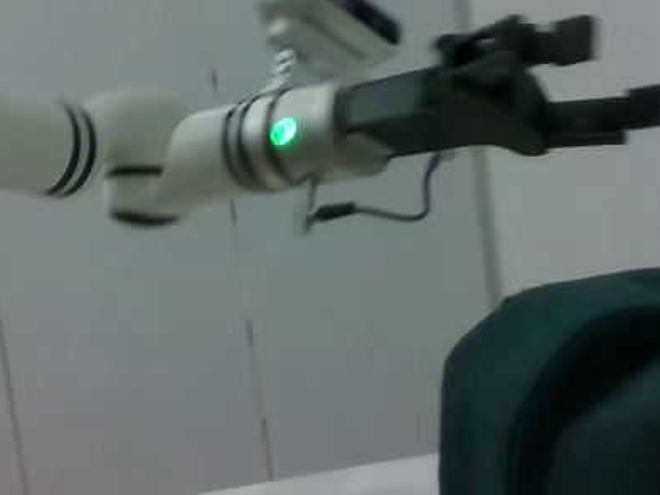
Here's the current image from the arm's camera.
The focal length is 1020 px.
- Distance from the bag at (633, 448) to the point at (37, 389)?
- Roughly 1.27 meters.
- I'd like the distance from the camera to the point at (211, 406).
- Roughly 1.51 meters.
- Is the bag at (633, 448) or the point at (127, 477) the nearer one?
- The bag at (633, 448).
- ok so the point at (591, 179) and the point at (290, 366), which one is further away from the camera in this shot
- The point at (290, 366).
- What's the depth of the point at (37, 389) in this frame?
- Roughly 1.51 meters.
